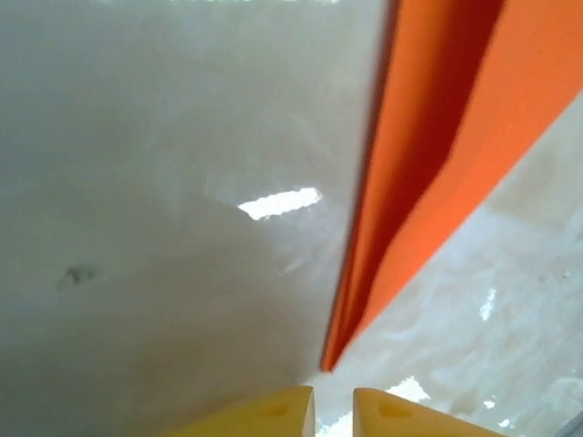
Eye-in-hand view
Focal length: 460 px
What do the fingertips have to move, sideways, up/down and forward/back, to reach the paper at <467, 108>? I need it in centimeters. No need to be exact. 3 centimetres to the right, 6 centimetres up, 3 centimetres forward.
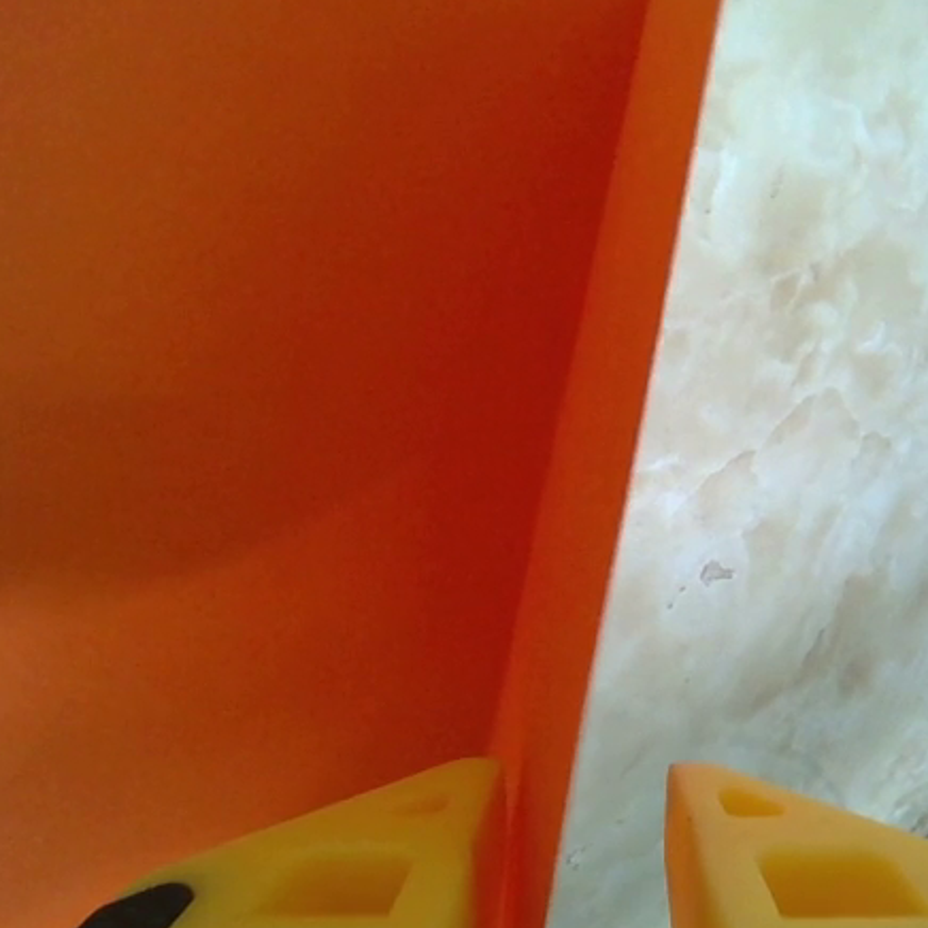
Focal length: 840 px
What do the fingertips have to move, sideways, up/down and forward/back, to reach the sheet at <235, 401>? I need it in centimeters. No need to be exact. 4 centimetres to the left, 4 centimetres up, 3 centimetres forward.
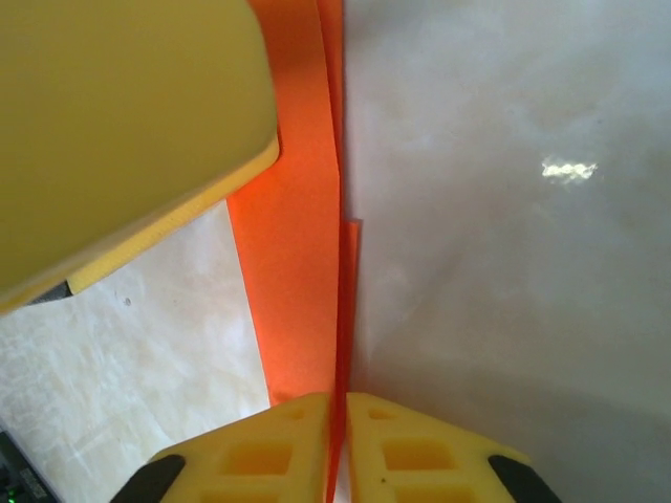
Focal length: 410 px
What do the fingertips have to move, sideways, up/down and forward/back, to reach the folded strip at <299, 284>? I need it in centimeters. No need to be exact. 1 centimetre to the left, 2 centimetres up, 2 centimetres forward.
